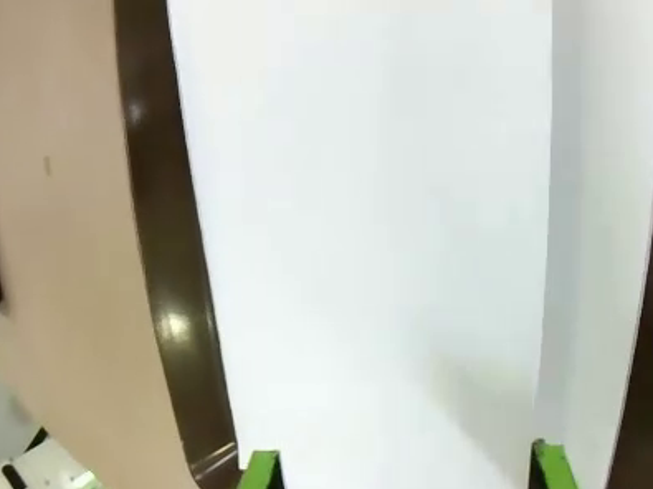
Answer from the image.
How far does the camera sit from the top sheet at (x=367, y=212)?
21.5 cm
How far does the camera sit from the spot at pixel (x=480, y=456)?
20.7 cm
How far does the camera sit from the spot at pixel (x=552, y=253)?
16.8 cm
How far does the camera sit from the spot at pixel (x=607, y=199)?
15.3 cm
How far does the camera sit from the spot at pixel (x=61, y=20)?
36.3 cm
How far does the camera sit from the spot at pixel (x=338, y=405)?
25.7 cm
